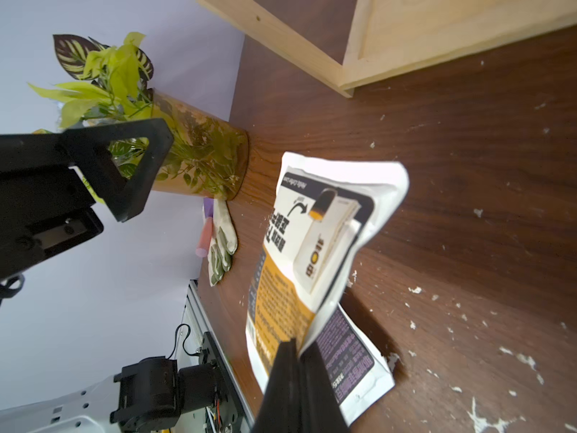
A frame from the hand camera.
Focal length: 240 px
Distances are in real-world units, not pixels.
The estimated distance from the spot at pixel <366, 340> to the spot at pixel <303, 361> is 5 inches.
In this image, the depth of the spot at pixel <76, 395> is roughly 13 inches.
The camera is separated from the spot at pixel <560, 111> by 5 inches.
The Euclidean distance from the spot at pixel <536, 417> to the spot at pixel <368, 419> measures 4 inches.
